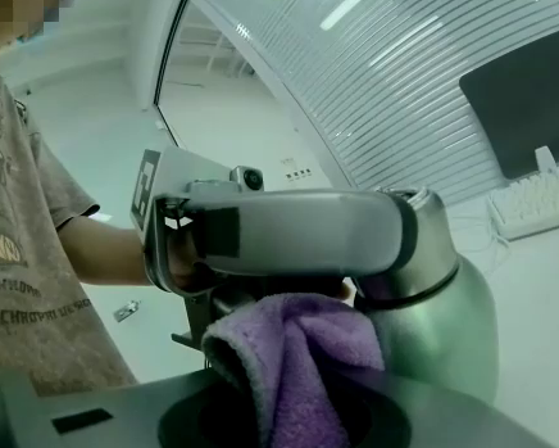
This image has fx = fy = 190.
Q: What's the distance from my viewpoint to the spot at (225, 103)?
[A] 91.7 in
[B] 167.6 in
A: [A]
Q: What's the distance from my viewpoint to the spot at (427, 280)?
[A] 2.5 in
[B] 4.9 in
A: [A]
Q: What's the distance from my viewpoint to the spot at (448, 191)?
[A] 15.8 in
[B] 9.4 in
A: [A]
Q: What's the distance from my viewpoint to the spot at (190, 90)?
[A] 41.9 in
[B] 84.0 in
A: [B]
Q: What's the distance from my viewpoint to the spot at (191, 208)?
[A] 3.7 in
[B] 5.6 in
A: [A]
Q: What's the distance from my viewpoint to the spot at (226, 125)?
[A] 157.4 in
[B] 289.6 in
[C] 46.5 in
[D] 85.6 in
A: [D]
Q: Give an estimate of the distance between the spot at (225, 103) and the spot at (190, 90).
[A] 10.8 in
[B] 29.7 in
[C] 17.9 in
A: [C]
